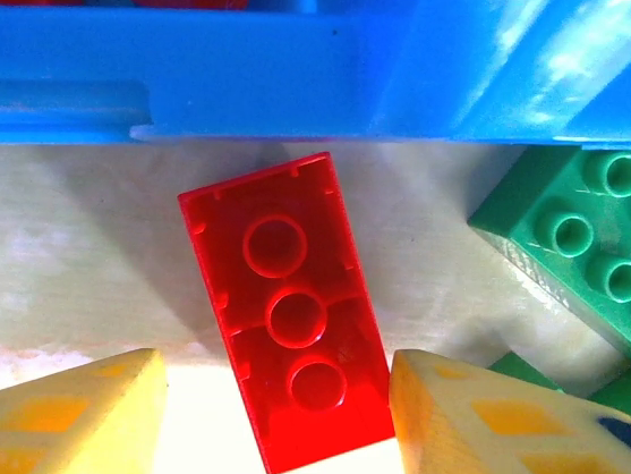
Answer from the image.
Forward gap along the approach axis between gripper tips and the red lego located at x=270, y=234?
Around 0.7 cm
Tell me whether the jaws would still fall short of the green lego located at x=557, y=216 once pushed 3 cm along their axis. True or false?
False
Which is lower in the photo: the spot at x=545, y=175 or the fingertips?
The fingertips
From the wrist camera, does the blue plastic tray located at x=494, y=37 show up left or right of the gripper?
Right
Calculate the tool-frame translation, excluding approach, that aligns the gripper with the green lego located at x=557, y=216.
Right 5.9 cm and up 2.5 cm
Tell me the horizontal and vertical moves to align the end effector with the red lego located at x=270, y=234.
Left 0.2 cm and up 2.3 cm
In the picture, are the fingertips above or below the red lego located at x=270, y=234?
Below
